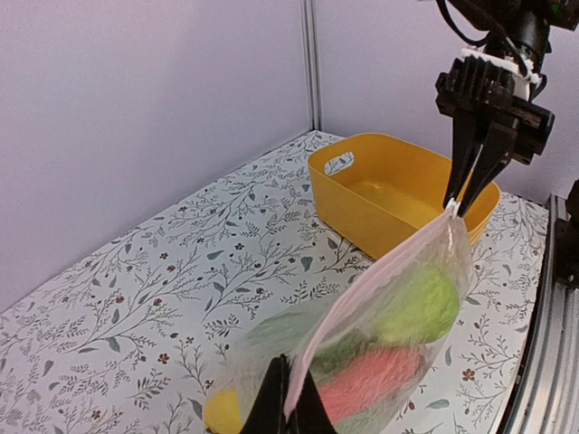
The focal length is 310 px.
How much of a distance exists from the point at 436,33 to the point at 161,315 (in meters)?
0.809

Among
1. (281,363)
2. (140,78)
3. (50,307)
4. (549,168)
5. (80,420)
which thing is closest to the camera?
(281,363)

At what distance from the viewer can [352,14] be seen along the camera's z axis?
701 mm

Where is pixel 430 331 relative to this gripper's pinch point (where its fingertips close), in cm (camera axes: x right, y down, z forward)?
(11.0, 3.9, 11.5)

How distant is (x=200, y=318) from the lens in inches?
16.42

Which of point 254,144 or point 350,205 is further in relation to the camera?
point 254,144

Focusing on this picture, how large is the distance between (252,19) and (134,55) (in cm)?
31.9

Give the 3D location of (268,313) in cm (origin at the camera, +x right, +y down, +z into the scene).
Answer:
(-2.6, 14.0, 41.7)

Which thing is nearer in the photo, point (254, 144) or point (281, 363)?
point (281, 363)

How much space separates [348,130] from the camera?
2.994 feet

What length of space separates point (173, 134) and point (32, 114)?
0.304 metres

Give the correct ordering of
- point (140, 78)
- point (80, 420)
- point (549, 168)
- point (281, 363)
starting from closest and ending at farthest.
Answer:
point (281, 363) → point (80, 420) → point (140, 78) → point (549, 168)

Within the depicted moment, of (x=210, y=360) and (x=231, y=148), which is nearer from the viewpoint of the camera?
(x=210, y=360)

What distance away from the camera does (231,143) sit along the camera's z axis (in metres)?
0.750

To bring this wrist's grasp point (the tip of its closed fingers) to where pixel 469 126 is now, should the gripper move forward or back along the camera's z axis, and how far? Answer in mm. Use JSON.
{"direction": "forward", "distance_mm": 106}

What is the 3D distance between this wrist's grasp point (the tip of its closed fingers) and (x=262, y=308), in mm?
343

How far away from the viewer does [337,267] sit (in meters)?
0.477

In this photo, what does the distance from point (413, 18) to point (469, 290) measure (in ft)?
2.036

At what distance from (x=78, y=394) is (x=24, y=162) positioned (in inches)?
15.45

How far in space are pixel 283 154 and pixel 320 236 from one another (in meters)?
0.345

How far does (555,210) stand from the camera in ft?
1.719

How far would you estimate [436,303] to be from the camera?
0.213 m

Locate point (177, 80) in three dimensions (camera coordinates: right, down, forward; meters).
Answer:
(-0.229, -0.280, 0.581)

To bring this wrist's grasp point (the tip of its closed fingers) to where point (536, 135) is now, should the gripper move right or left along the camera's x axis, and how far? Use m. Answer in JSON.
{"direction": "right", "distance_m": 0.194}

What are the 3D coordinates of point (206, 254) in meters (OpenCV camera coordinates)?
(-0.140, 0.072, 0.525)

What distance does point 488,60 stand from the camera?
0.423 feet

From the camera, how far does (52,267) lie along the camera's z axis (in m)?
0.493
